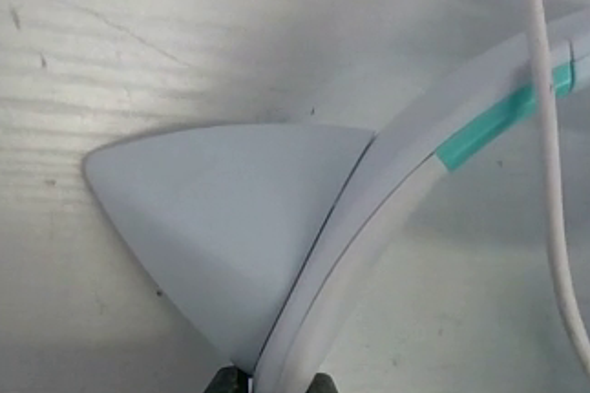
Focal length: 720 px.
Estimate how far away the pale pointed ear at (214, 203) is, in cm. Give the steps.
True size ≈ 4.3 cm
Edges: (106, 147), (307, 251)
Apparent size = √((307 - 106)² + (251 - 147)²) = 226 px
Depth = focal length · true size / apparent size = 720 · 4.3 / 226 = 13.7 cm
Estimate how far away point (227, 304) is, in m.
0.132
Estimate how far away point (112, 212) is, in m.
0.134
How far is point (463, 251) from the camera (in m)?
0.183
